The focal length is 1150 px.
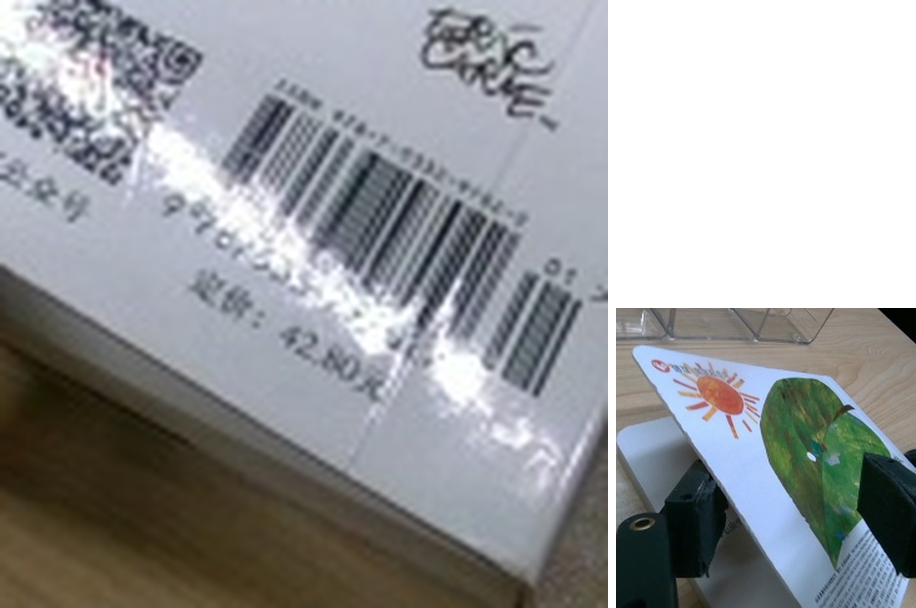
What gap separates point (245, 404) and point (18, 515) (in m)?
0.028

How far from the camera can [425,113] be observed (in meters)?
0.101

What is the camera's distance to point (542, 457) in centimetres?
9.3

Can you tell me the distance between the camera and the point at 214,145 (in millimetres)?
99

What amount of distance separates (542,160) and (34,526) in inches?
2.21

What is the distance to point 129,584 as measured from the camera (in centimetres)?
10.3

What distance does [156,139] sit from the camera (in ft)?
0.322

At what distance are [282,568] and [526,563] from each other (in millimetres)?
23

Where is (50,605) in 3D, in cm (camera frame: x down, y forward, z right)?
(2.7, 10.2, -2.3)

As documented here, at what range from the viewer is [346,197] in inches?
3.87

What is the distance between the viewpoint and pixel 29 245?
0.294 ft

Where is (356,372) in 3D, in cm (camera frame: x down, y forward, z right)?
(0.5, 9.4, 0.4)

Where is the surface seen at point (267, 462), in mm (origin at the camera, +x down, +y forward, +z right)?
(14, 103, -3)

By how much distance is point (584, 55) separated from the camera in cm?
10.5

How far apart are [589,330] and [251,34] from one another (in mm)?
39

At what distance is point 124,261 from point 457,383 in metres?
0.029

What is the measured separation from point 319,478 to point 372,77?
35 millimetres

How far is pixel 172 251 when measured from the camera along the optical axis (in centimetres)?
9.6
